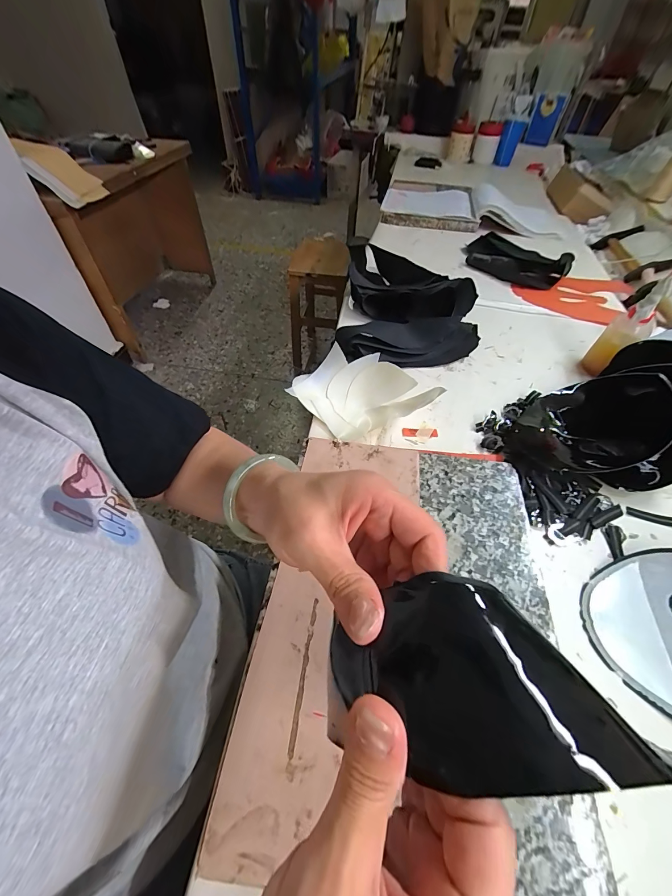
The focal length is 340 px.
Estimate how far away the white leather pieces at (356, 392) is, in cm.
51.5
